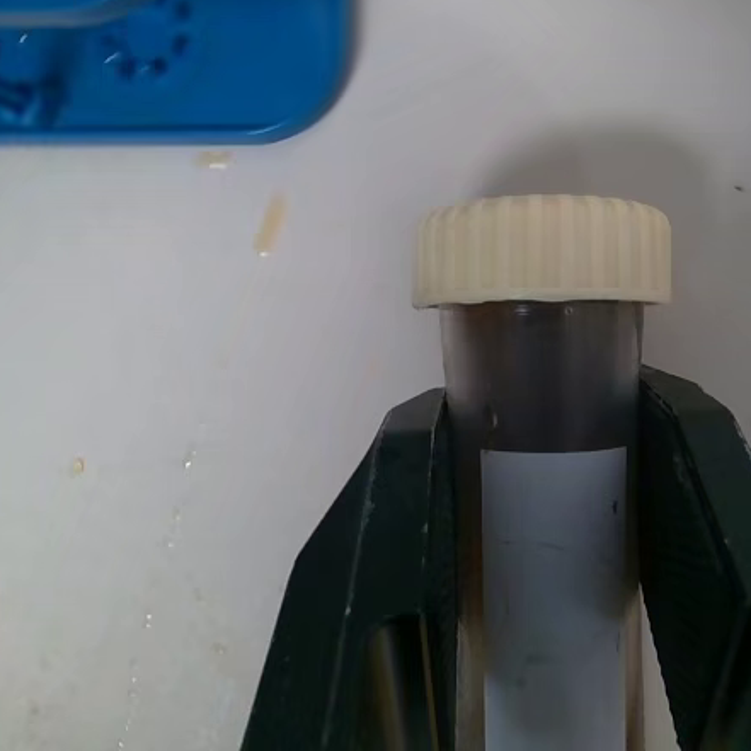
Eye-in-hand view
[INFO] the cream cap longest dimension: 0.032 m.
[INFO] the cream cap aperture needed: 0.012 m.
[INFO] measured depth of the cream cap: 0.076 m.
